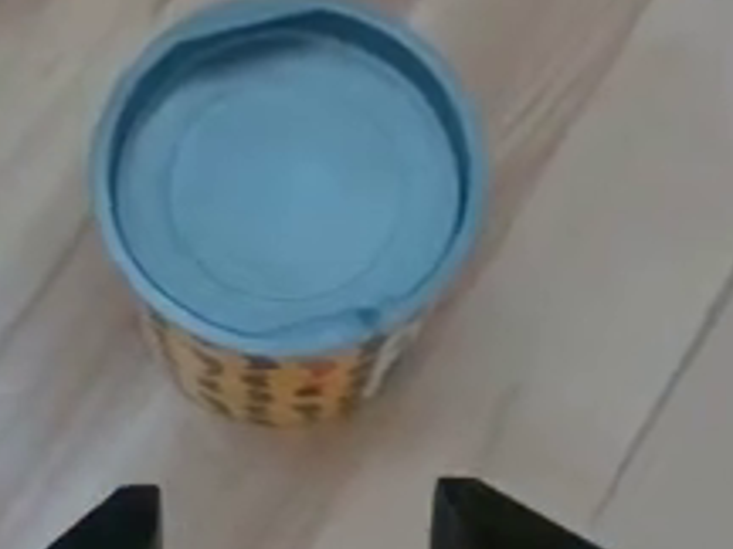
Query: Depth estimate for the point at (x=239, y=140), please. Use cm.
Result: 19.0cm
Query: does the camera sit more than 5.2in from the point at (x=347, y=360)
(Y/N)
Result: Y
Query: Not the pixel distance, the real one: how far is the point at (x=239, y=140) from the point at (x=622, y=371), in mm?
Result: 99mm
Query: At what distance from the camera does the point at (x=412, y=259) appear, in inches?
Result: 7.2in
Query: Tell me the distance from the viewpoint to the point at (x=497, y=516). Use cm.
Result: 9.8cm
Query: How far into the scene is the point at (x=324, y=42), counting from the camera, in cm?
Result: 19.6cm
